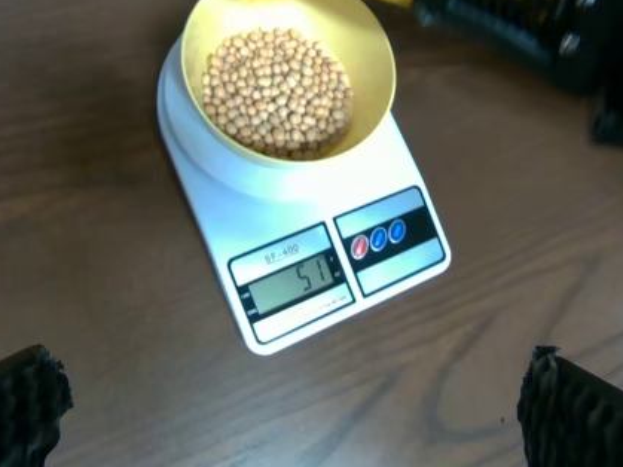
For the TCP to aim directly at the pale yellow bowl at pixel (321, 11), the required in-plane correction is 0.6 inches right and 2.1 inches up.
The forward offset of the white scale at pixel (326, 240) from the gripper's fingertips along the approach axis is 7.8 inches.
Ignoring sideways offset, the pale yellow bowl is ahead of the fingertips along the gripper's pointing direction by 9.8 inches.
